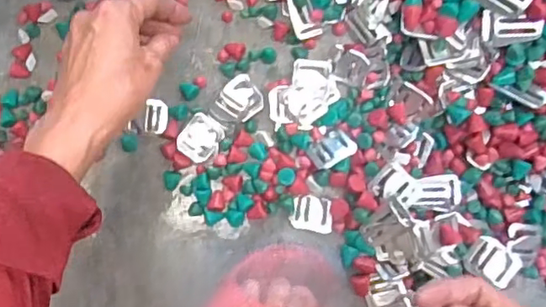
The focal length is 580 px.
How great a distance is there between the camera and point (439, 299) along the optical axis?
0.341 m

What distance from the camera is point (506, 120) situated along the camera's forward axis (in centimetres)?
46.5

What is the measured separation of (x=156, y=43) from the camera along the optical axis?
0.387 metres

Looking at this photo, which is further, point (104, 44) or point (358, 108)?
point (358, 108)

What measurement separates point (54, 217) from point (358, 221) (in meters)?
0.248

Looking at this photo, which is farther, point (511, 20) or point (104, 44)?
point (511, 20)

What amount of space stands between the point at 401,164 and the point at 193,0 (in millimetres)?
218

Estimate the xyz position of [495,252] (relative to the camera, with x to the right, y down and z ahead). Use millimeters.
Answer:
(168, 75, 473)

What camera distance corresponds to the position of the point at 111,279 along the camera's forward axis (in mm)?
464

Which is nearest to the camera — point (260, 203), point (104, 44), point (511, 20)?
point (104, 44)

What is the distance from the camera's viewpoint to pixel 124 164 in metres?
0.474

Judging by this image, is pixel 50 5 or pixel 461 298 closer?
pixel 461 298

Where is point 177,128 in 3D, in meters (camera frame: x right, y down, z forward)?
(-0.081, -0.021, 0.479)

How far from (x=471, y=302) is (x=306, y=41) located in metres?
0.236

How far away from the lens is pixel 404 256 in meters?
0.467

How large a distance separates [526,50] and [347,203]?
17.6cm

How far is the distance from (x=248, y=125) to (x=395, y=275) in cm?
16.2

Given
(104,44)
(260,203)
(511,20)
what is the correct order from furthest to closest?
(260,203) > (511,20) > (104,44)

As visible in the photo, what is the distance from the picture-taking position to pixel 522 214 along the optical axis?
476mm

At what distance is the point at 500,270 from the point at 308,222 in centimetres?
14.8

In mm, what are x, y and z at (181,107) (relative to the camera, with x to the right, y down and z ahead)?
(-77, -39, 478)

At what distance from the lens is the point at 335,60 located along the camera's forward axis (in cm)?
48.3

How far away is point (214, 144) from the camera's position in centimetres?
47.5
